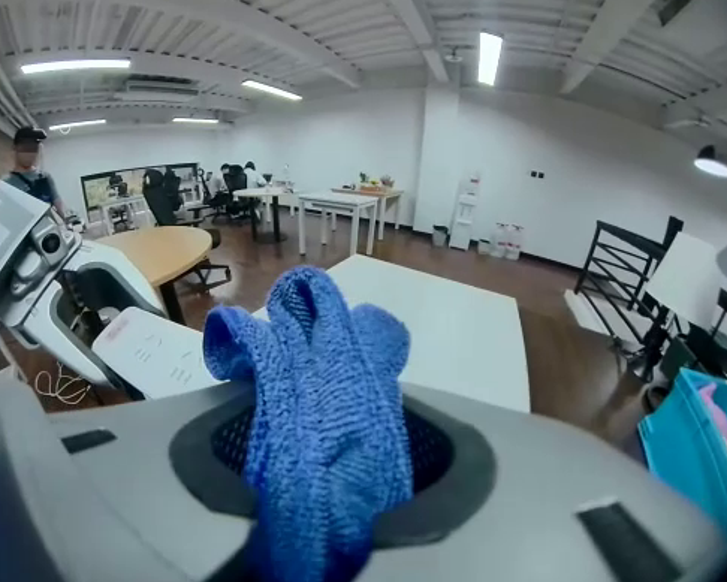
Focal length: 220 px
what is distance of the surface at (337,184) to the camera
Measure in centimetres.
The estimated depth of the surface at (337,184) from the camera is 424.1 centimetres.
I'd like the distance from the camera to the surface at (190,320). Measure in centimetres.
Measured from the camera, the surface at (190,320) is 150.8 centimetres away.
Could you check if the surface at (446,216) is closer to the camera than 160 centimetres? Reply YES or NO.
NO
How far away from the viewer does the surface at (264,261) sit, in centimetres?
From where the picture was taken, the surface at (264,261) is about 263.3 centimetres away.
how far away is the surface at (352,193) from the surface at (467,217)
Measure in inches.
The vector from the surface at (467,217) to the surface at (352,193) has a length of 75.2 inches.
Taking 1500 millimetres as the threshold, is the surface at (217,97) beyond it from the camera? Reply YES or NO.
YES
